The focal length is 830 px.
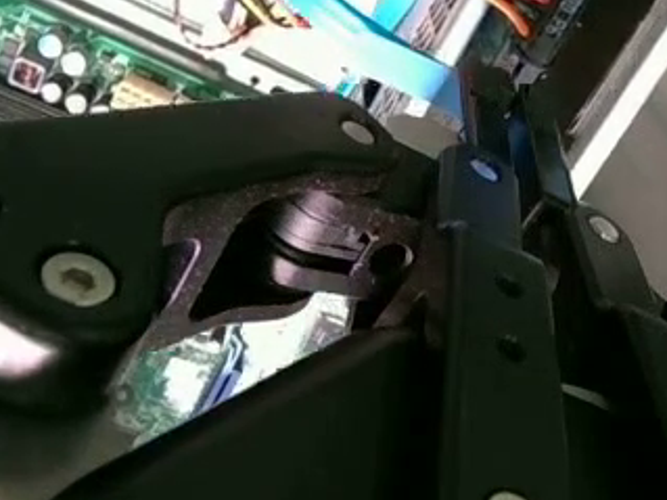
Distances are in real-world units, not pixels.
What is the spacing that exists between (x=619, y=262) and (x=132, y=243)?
0.071 meters

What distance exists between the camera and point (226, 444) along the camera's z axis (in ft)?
0.236

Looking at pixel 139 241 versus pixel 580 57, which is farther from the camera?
pixel 580 57

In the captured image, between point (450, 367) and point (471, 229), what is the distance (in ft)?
0.089

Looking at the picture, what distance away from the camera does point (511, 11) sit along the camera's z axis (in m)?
0.158

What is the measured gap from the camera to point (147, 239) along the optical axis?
80 mm

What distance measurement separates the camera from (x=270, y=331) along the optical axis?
378mm

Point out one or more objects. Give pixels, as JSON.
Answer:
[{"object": "cable", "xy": [329, 11]}]

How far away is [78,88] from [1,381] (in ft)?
0.859

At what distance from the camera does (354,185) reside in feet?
0.356

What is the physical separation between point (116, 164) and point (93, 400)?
0.97 inches

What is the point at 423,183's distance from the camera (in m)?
0.120

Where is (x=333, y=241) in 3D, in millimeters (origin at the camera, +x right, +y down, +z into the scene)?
(0, -1, 111)

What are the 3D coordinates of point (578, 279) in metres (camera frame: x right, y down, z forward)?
(0.034, 0.004, 0.112)

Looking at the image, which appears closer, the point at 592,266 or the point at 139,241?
the point at 139,241

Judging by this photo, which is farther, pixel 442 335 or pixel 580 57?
pixel 580 57

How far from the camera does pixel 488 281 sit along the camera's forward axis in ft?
0.302

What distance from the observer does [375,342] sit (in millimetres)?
90
